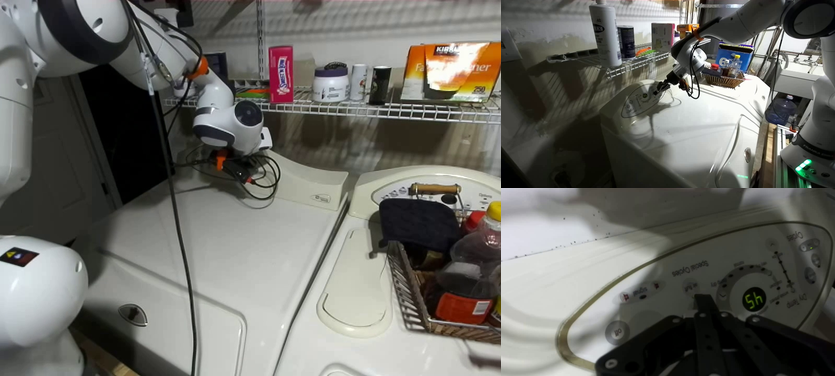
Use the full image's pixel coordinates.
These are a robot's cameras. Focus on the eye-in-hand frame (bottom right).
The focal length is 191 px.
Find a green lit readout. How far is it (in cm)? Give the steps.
Pixel: (754, 299)
Edge pixels: (745, 291), (762, 307)
Size in pixels = √((762 − 745)² + (307 − 291)²) = 23 px
Real size ≈ 2.7 cm
Distance = focal length × real size / size in pixels = 191 × 2.7 / 23 = 22.4 cm
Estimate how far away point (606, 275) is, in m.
0.160
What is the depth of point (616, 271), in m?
0.164
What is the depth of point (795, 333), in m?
0.106
